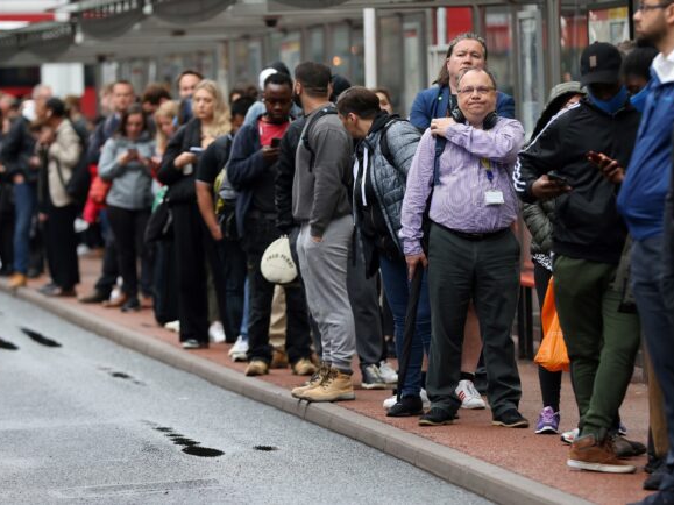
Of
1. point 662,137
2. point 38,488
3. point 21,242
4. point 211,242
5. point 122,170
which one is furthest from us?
point 21,242

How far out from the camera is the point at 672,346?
12.8m

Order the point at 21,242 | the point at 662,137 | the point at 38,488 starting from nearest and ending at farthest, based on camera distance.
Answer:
the point at 662,137
the point at 38,488
the point at 21,242

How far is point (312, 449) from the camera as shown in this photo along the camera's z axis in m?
17.2

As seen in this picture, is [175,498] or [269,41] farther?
[269,41]

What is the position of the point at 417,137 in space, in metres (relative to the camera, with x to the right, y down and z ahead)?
(0.45, -0.64, 17.84)

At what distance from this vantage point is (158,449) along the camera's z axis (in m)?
17.3

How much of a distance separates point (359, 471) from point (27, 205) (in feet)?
68.7

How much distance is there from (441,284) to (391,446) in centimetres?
89

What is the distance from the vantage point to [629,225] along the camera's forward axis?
13129mm

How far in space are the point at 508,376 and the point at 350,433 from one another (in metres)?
1.23

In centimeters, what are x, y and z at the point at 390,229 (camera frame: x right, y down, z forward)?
(30, -13, 1805)

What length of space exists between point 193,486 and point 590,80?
9.04 feet

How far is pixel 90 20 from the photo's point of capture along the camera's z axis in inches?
1476

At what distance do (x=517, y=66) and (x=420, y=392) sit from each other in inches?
299

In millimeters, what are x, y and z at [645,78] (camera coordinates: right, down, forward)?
(1410, -796, 14603)

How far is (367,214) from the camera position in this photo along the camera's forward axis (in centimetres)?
1833

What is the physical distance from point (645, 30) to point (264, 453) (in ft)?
15.9

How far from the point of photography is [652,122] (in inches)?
508

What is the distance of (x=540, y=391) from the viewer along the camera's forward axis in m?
18.4

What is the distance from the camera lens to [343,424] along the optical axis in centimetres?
1811

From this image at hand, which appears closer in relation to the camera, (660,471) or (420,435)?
(660,471)

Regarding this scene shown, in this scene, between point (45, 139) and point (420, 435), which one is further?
point (45, 139)
